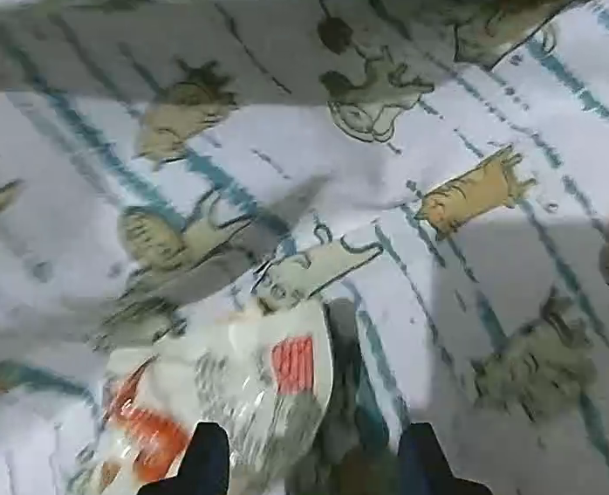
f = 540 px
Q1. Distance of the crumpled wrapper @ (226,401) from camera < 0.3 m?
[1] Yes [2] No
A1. [1] Yes

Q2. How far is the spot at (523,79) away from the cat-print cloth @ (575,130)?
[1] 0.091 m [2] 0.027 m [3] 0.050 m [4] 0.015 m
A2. [2] 0.027 m

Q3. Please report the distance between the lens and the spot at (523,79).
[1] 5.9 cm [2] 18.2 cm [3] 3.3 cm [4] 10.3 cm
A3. [2] 18.2 cm

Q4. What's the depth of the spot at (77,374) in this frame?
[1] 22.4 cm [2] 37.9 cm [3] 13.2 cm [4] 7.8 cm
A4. [1] 22.4 cm

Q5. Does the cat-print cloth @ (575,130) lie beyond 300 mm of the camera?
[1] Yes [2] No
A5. [2] No

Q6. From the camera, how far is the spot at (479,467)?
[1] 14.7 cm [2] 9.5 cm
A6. [1] 14.7 cm

